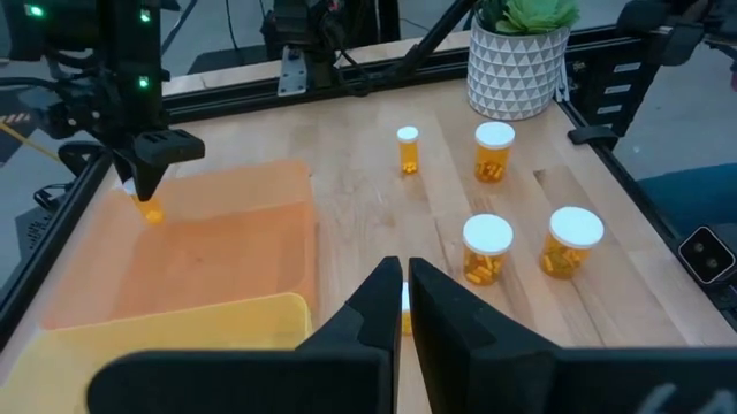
**From the small-capped bottle at pixel (152, 212), is the small bottle at pixel (408, 132) down or up in the frame?**
up

**For the small bottle at pixel (408, 132), the stationary target, which direction must the small-capped bottle at pixel (152, 212) be moved horizontally in the image?**
right

**camera fixed. does the white cap at pixel (487, 229) move left or right to get centred horizontally?**
left

**In image coordinates, must the white cap at pixel (487, 229) move up or down to reach the small bottle at pixel (408, 132)?**
up

